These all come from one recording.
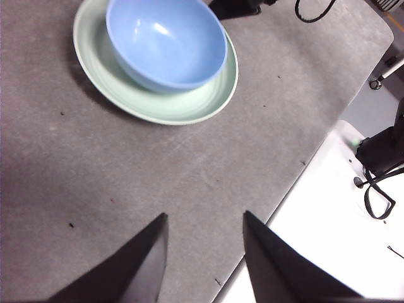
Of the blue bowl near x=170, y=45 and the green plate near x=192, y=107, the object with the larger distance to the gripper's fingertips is the blue bowl.
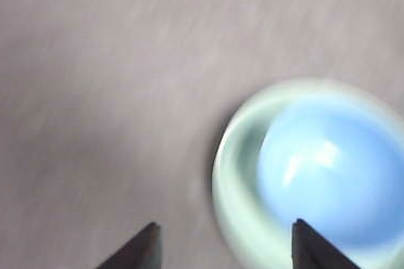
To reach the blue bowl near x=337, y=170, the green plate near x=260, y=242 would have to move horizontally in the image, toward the right.
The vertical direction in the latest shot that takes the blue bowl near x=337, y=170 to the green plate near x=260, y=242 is down.
